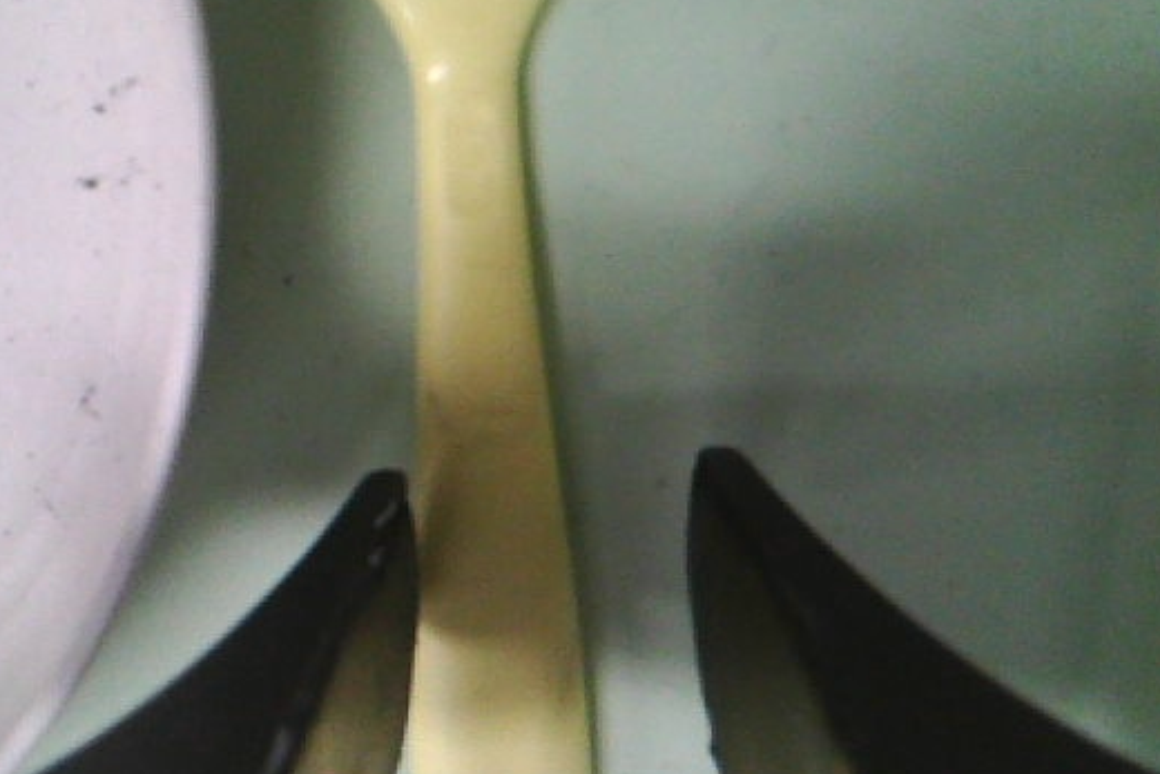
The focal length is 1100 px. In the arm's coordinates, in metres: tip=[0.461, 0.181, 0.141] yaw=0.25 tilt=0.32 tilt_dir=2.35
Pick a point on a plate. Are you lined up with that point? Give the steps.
Plate: at (25, 141)
Where the gripper would land: (590, 498)
Error right in the image: about -0.066 m
Error up in the image: about 0.045 m
Image right, in the arm's axes = (cos(yaw), sin(yaw)) = (cos(0.25), sin(0.25)) = (0.969, 0.247)
Image up, in the arm's axes = (-sin(yaw), cos(yaw)) = (-0.247, 0.969)
Move = error right * image right + error up * image up = -0.066 * (0.969, 0.247) + 0.045 * (-0.247, 0.969) = (-0.075, 0.027) m
Target = tip + move = (0.461, 0.181) + (-0.075, 0.027) = (0.386, 0.208) m
Distance to move = sqrt((-0.075)^2 + 0.027^2) = 0.080 m
Lined up (within 0.02 m)? 0.080 >= 0.02, so no
